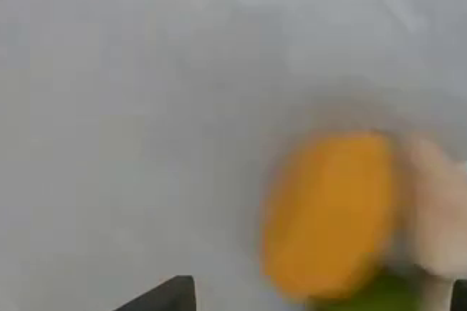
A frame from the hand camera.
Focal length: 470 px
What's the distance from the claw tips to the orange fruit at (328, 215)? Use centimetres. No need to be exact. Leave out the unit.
6
